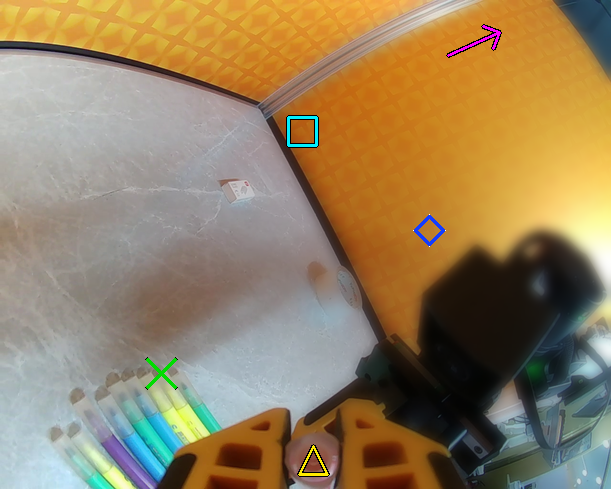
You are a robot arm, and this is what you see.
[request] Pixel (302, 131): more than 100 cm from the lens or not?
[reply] nope
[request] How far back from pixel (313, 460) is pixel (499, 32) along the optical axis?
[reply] about 45 cm
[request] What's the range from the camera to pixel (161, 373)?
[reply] about 25 cm
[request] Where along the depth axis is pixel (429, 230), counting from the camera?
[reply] about 70 cm
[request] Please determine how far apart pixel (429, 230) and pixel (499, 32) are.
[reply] about 57 cm
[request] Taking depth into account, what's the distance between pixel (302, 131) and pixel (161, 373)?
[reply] about 69 cm
